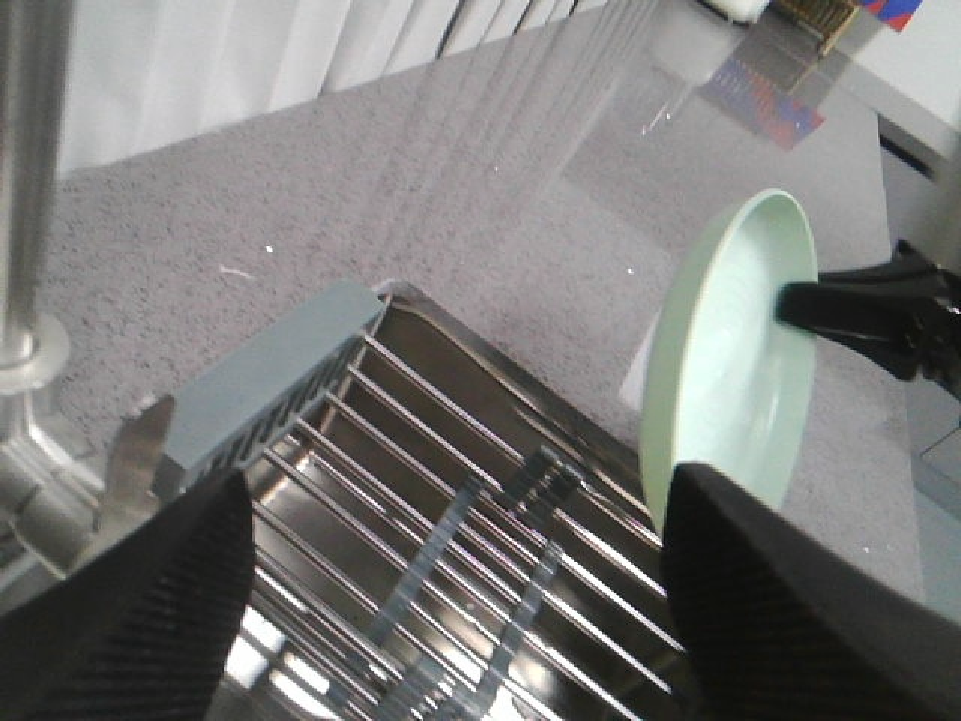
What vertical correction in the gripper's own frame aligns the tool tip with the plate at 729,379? down: 3.6 in
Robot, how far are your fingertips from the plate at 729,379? 11.6 in
